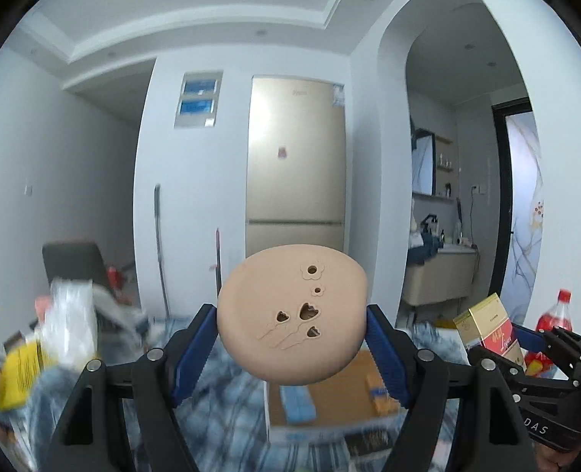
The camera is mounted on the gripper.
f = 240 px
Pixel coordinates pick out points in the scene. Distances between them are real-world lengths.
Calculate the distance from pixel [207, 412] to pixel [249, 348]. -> 0.29 m
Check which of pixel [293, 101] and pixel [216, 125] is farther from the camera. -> pixel [216, 125]
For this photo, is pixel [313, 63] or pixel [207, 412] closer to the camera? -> pixel [207, 412]
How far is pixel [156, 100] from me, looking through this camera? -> 1.43 m
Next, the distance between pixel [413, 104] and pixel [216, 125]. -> 1.75 m
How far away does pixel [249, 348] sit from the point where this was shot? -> 0.09 m
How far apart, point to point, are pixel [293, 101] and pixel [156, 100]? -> 1.20 m
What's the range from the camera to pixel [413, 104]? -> 1.72 m
